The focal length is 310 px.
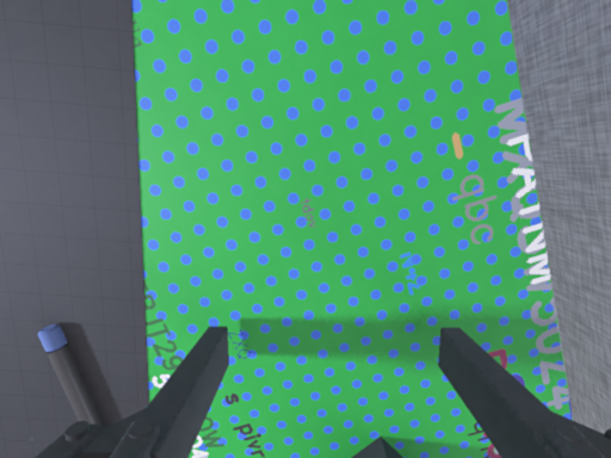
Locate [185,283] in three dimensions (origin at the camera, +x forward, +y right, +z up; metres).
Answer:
(0.134, -0.052, -0.024)

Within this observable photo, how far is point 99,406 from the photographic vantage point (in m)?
0.15

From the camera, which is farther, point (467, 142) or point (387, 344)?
point (387, 344)

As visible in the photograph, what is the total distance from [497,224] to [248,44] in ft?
0.40

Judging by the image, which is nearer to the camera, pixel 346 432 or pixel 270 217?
pixel 270 217

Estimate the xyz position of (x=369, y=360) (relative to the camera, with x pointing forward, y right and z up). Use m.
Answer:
(0.144, 0.030, -0.062)

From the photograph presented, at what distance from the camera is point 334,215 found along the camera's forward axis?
0.13 meters

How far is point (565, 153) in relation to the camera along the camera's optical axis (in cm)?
41.9

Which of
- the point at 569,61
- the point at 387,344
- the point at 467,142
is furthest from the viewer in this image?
the point at 569,61

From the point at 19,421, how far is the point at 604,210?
22.89 inches

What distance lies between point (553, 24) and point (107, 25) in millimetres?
493

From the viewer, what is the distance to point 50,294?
0.439 feet

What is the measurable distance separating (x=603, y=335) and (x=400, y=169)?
553 millimetres

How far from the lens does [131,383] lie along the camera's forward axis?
144 millimetres

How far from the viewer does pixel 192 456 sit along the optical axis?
0.15 metres

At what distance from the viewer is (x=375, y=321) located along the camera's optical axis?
13.9 cm

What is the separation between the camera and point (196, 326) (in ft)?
0.46
